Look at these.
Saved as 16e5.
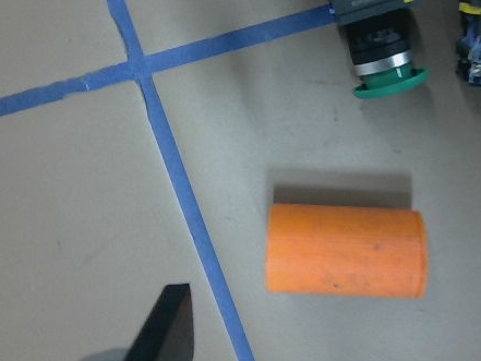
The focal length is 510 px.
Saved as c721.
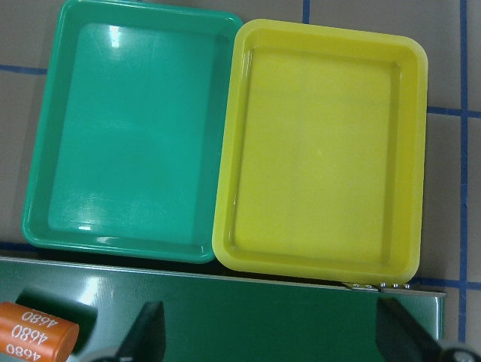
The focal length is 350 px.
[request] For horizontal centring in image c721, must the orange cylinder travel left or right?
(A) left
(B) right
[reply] B
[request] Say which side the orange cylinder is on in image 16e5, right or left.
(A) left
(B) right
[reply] B
